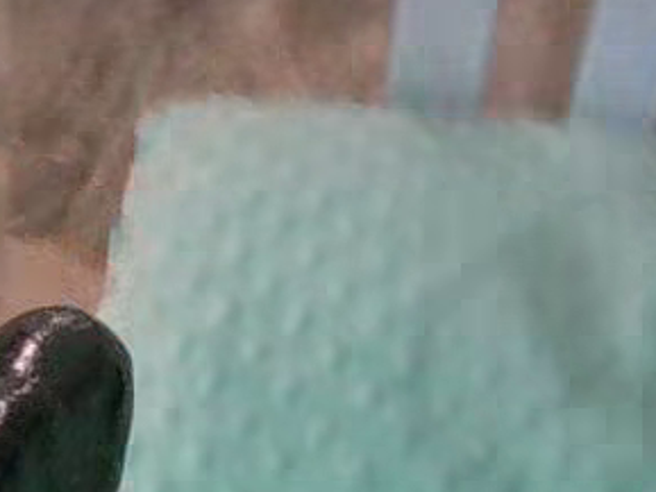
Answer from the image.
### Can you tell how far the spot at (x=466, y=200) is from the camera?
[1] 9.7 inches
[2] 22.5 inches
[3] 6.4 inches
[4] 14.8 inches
[4]

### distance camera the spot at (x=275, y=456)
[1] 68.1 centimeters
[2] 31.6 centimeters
[2]

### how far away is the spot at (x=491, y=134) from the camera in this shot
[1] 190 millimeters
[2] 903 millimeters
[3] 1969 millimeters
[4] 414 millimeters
[4]

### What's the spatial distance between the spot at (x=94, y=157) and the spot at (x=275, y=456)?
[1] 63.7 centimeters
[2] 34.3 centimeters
[1]

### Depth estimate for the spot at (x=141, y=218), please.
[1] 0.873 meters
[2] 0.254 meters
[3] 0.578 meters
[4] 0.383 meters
[4]

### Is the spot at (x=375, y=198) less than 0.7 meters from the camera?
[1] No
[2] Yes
[2]

